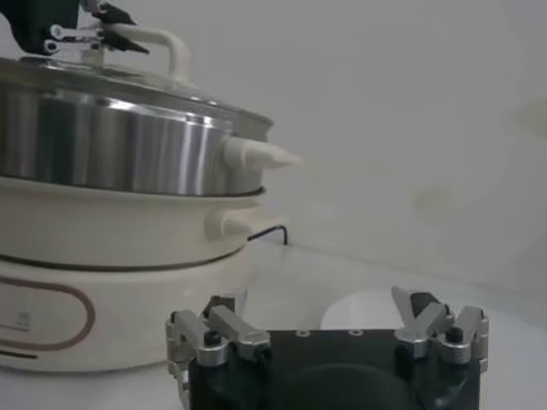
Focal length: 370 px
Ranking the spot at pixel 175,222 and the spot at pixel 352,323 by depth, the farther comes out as the spot at pixel 352,323.
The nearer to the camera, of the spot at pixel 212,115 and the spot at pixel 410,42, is the spot at pixel 212,115.
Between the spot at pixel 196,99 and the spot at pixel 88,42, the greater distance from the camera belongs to the spot at pixel 88,42.
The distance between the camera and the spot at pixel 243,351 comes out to 14.7 cm.
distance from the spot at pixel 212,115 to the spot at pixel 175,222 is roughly 8.6 cm
